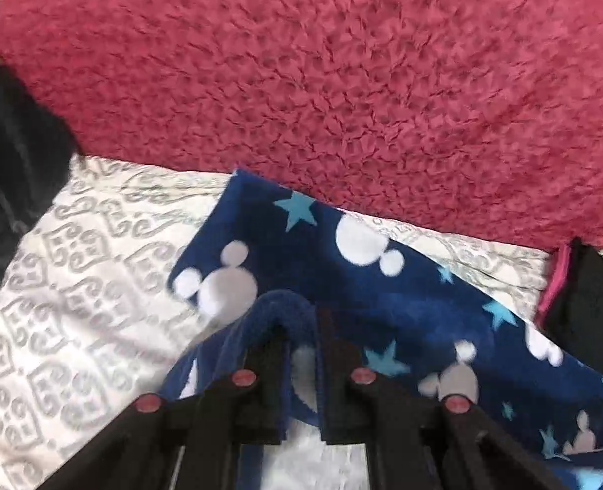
(1) Range to pixel (324,137)?
Solution: ~0.328 m
(2) is the camera less than 0.7 m away from pixel (225,95)
True or false?
Solution: true
(3) What's the distance from my viewpoint to pixel (530,201)?
Solution: ~0.343 m
